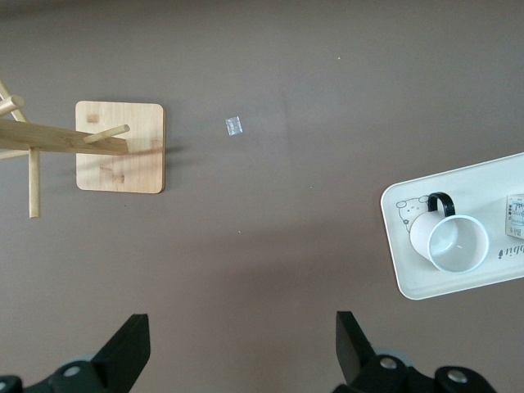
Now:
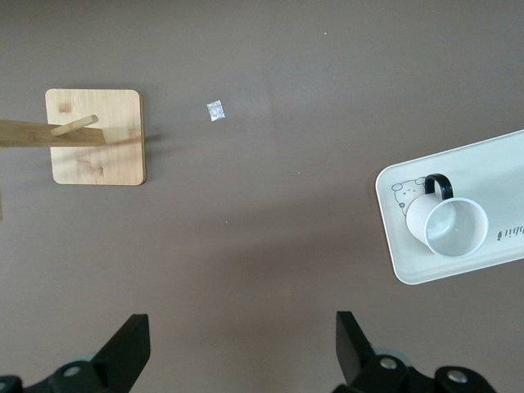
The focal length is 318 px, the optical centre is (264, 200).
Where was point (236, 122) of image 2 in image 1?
[252, 137]
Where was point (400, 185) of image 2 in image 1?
[404, 202]
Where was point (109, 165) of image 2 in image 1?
[130, 174]
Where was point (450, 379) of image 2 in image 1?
on the gripper
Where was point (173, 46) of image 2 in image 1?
[197, 66]
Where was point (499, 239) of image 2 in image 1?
[500, 257]
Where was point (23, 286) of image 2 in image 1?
[39, 286]
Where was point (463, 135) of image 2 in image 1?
[466, 157]
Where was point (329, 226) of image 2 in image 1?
[337, 239]
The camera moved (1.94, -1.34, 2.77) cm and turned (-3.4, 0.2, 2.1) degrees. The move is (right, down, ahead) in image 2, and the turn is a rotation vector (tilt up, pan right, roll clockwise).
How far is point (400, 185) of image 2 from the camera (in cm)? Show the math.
Same point in image 1: (404, 202)
Lens distortion: small
With the camera's turn undone = (404, 202) rotated by (3.4, -0.2, -2.1) degrees = (403, 178)
Disparity in y = 178 - 185 = -7 px, too small to triangulate
Depth by eye ≈ 53.8 cm
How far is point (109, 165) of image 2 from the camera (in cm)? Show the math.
Same point in image 1: (130, 174)
Lens distortion: small
With the camera's turn undone = (130, 174) rotated by (3.4, -0.2, -2.1) degrees = (127, 160)
Disparity in x = 127 - 109 = 18 px
Pixels from centre = 127 - 264 = -137 px
Depth = (focal length * move right - pixels from centre * move ahead) / disparity = (318 * 1.94 - (-137) * 2.77) / 18 = (616.92 - (-379.49)) / 18 = 996.41 / 18 = 55.4 cm
